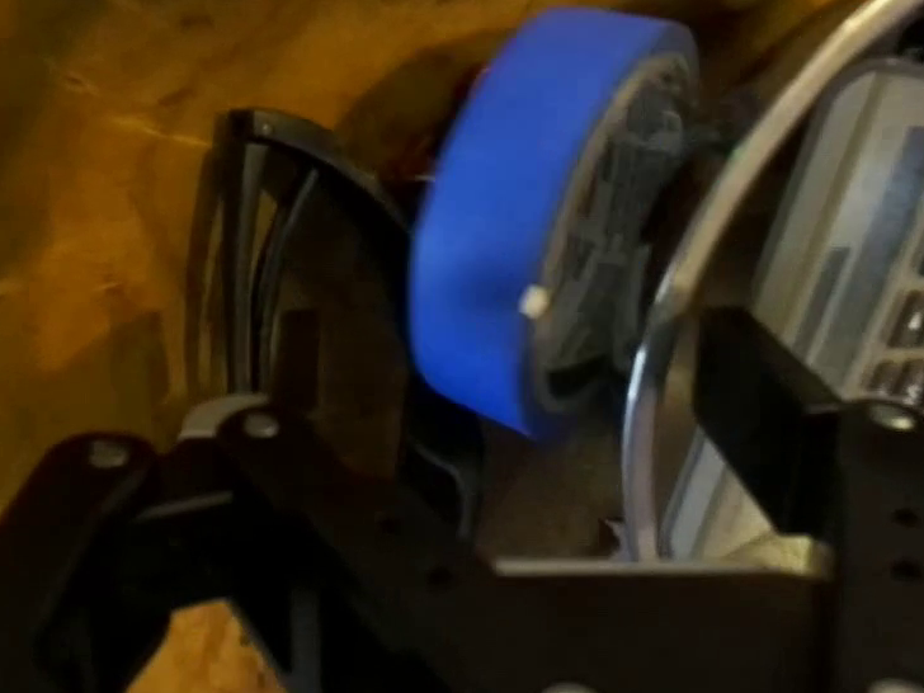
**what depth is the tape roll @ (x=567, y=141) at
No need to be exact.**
Roughly 16 cm

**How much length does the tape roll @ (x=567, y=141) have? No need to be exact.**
Roughly 8 cm

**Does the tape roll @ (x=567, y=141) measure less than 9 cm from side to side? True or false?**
True

